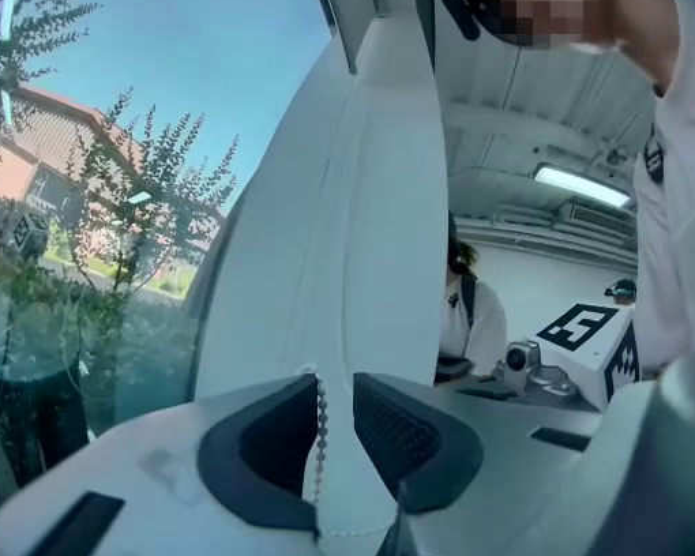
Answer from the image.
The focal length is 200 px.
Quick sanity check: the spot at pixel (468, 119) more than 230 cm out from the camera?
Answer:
No
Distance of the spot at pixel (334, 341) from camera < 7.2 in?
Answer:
No
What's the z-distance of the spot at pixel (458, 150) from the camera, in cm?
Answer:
149.9 cm
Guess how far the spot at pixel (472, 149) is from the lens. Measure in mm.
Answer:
1443 mm
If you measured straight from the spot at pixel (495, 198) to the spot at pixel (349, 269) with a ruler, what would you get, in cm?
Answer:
243.1 cm
